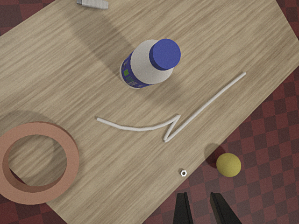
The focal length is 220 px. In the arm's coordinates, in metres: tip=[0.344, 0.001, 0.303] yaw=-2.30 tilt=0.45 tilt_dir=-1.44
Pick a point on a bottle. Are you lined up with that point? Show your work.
Bottle: pixel (150, 63)
Where the gripper would land: (131, 144)
Gap right in the image ≈ -0.005 m (measured parallel to the ground, though from here the point appears right of the landing spot)
Gap up in the image ≈ 0.107 m
Image right, in the arm's axes = (cos(yaw), sin(yaw)) = (cos(-2.30), sin(-2.30)) = (-0.666, -0.746)
Image up, in the arm's axes = (-sin(yaw), cos(yaw)) = (0.746, -0.666)
Move = gap right * image right + gap up * image up = -0.005 * (-0.666, -0.746) + 0.107 * (0.746, -0.666) = (0.083, -0.068) m
New position = tip + move = (0.344, 0.001) + (0.083, -0.068) = (0.427, -0.067) m
Length of the move = sqrt(0.083^2 + (-0.068)^2) = 0.107 m
Lined up (within 0.02 m)? 0.107 >= 0.02, so no
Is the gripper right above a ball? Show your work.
Ball: pixel (228, 164)
Where the gripper would land: (131, 144)
Gap right in the image ≈ 0.153 m
Gap up in the image ≈ -0.036 m
Image right, in the arm's axes = (cos(yaw), sin(yaw)) = (cos(-2.30), sin(-2.30)) = (-0.666, -0.746)
Image up, in the arm's axes = (-sin(yaw), cos(yaw)) = (0.746, -0.666)
Move = gap right * image right + gap up * image up = 0.153 * (-0.666, -0.746) + (-0.036) * (0.746, -0.666) = (-0.129, -0.090) m
New position = tip + move = (0.344, 0.001) + (-0.129, -0.090) = (0.215, -0.089) m
Length of the move = sqrt((-0.129)^2 + (-0.090)^2) = 0.157 m
Lined up (within 0.02 m)? 0.157 >= 0.02, so no
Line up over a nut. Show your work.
Nut: pixel (184, 173)
Where the gripper would land: (131, 144)
Gap right in the image ≈ 0.091 m
Gap up in the image ≈ -0.053 m
Image right, in the arm's axes = (cos(yaw), sin(yaw)) = (cos(-2.30), sin(-2.30)) = (-0.666, -0.746)
Image up, in the arm's axes = (-sin(yaw), cos(yaw)) = (0.746, -0.666)
Move = gap right * image right + gap up * image up = 0.091 * (-0.666, -0.746) + (-0.053) * (0.746, -0.666) = (-0.100, -0.033) m
New position = tip + move = (0.344, 0.001) + (-0.100, -0.033) = (0.244, -0.032) m
Length of the move = sqrt((-0.100)^2 + (-0.033)^2) = 0.105 m
Already lined up (within 0.02 m)? 0.105 >= 0.02, so no
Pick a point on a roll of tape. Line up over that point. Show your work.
Roll of tape: pixel (41, 191)
Where the gripper would land: (131, 144)
Gap right in the image ≈ -0.126 m
Gap up in the image ≈ -0.051 m
Image right, in the arm's axes = (cos(yaw), sin(yaw)) = (cos(-2.30), sin(-2.30)) = (-0.666, -0.746)
Image up, in the arm's axes = (-sin(yaw), cos(yaw)) = (0.746, -0.666)
Move = gap right * image right + gap up * image up = -0.126 * (-0.666, -0.746) + (-0.051) * (0.746, -0.666) = (0.046, 0.128) m
New position = tip + move = (0.344, 0.001) + (0.046, 0.128) = (0.390, 0.129) m
Length of the move = sqrt(0.046^2 + 0.128^2) = 0.136 m
Already lined up (within 0.02 m)? 0.136 >= 0.02, so no
